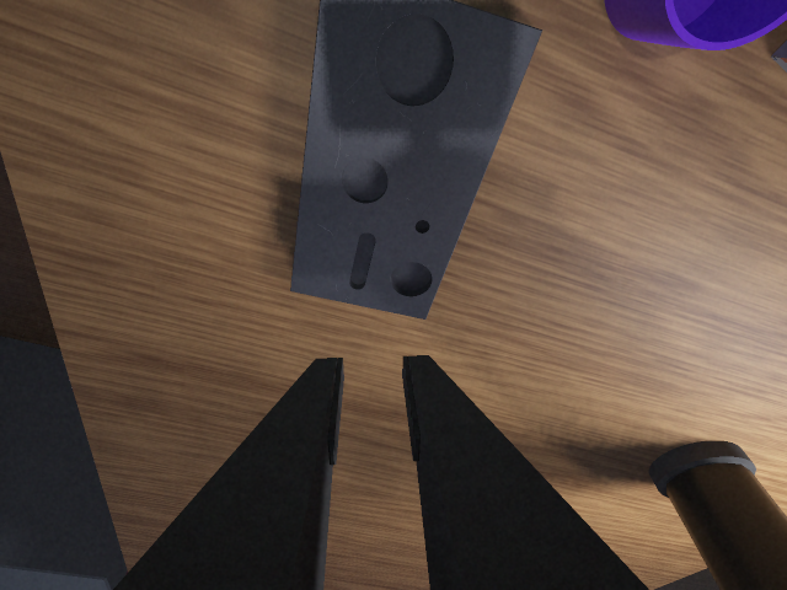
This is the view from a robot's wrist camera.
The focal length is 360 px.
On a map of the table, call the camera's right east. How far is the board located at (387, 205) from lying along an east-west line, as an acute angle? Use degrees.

76°.

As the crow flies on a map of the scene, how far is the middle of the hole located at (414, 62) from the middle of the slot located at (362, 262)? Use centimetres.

11.4 centimeters.

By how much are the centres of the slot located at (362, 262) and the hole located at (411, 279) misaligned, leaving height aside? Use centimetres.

3.5 centimeters.

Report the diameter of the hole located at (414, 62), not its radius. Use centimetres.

3.6 centimeters.

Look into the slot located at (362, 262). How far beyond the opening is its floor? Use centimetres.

0.6 centimeters.

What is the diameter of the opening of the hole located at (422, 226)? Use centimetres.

0.9 centimeters.

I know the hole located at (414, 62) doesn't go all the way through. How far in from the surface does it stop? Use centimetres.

0.3 centimeters.

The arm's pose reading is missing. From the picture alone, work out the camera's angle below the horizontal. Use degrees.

53°.

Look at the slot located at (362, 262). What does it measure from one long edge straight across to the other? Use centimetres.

1.1 centimeters.

